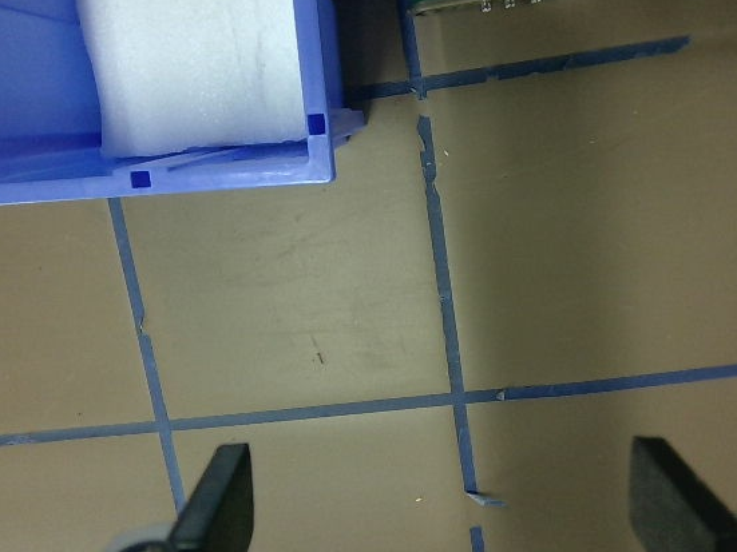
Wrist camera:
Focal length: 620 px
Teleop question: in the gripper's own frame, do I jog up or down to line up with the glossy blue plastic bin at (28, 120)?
It's up.
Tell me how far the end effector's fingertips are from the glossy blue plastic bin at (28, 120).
Estimated at 0.323 m.
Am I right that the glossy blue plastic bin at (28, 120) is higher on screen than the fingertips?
Yes.
